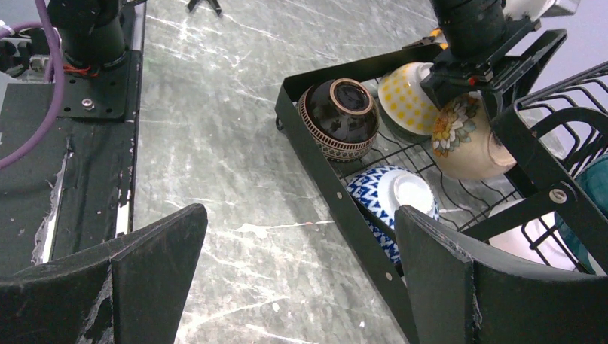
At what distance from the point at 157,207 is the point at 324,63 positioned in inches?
13.05

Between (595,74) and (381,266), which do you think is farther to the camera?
(381,266)

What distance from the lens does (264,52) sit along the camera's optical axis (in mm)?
499

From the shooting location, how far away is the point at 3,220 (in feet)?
0.985

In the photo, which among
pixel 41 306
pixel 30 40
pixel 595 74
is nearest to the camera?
pixel 41 306

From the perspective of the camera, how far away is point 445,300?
92 mm

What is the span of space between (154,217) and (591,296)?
0.356 m

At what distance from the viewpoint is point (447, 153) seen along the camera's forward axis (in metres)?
0.392

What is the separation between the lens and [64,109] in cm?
36.2

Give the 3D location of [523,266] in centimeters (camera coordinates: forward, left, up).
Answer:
(7.5, -5.2, -2.2)

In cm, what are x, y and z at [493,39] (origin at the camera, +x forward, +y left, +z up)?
(31.9, -18.9, 13.3)

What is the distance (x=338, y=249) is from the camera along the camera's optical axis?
378 millimetres

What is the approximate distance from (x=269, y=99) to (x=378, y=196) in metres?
0.212

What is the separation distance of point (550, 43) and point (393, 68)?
0.221 m

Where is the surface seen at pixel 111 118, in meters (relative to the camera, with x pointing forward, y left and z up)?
(0.371, 0.216, 0.060)

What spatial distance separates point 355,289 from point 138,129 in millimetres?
309

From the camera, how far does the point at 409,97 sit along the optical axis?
1.458 feet

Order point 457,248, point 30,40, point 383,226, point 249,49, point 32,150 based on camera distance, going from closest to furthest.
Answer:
point 457,248 < point 383,226 < point 32,150 < point 30,40 < point 249,49

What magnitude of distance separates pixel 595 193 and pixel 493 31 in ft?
0.668

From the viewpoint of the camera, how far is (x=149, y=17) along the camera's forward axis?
46.9cm

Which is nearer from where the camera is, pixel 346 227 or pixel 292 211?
pixel 346 227

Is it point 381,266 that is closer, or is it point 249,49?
point 381,266

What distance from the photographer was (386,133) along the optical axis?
0.484 metres
